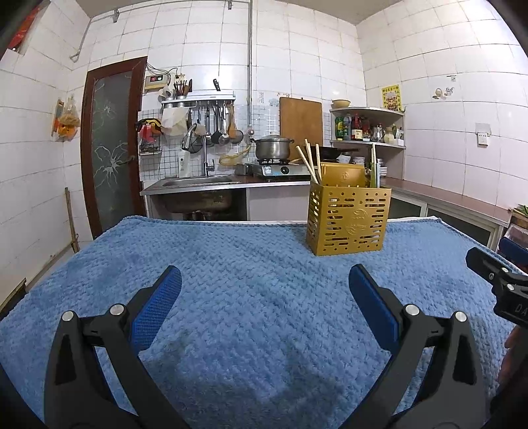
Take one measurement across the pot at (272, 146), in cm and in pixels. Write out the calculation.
True span ≈ 17.2 cm
Edge pixels: (272, 134), (272, 159)
Span in pixels = 159 − 134 = 25 px
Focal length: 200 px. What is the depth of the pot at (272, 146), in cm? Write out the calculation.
Distance = focal length × true span ÷ span in pixels = 200 × 17.2 ÷ 25 = 137.6 cm
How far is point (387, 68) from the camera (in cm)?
143.7
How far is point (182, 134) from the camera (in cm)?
148.1
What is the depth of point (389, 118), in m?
1.572
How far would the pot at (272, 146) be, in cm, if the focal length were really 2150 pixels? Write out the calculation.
Distance = focal length × true span ÷ span in pixels = 2150 × 17.2 ÷ 25 = 1479.2 cm
